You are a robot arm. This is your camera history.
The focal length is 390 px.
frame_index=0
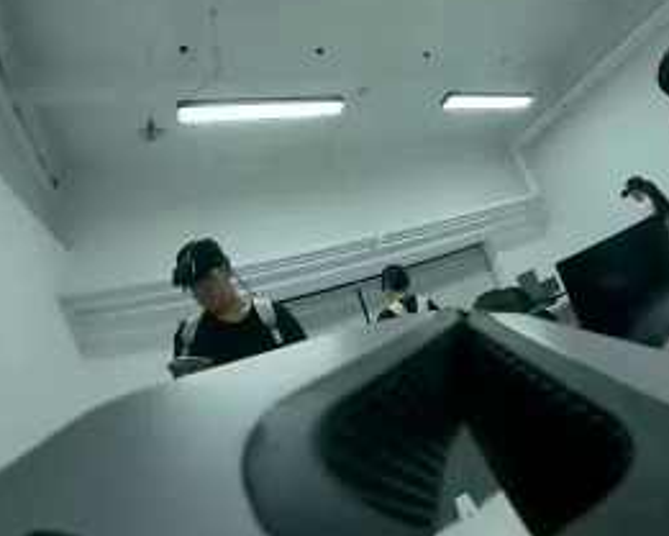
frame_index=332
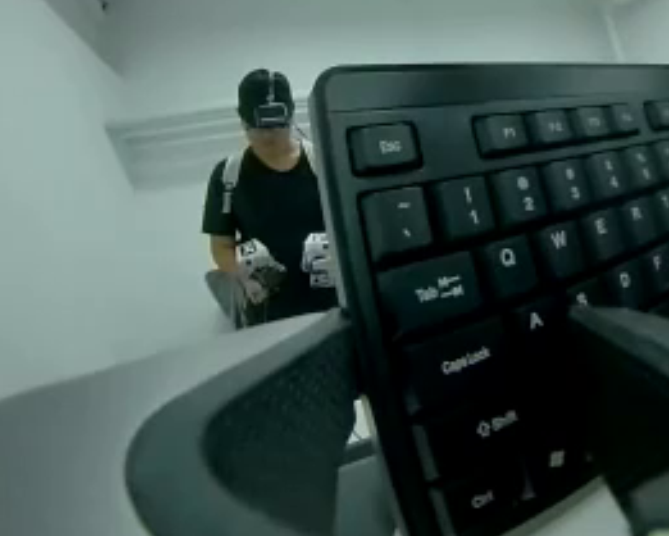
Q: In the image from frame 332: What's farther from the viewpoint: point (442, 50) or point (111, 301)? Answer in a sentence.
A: Point (442, 50), it's more distant.
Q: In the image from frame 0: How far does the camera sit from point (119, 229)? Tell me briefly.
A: Roughly 11.9 feet from the viewpoint.
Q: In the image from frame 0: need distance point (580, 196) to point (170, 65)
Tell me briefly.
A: Around 14.7 feet, point to point.
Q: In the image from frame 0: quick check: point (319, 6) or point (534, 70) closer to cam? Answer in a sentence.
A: Point (319, 6) is closest.
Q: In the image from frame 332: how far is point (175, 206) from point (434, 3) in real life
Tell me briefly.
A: Straight line: 9.6 feet.
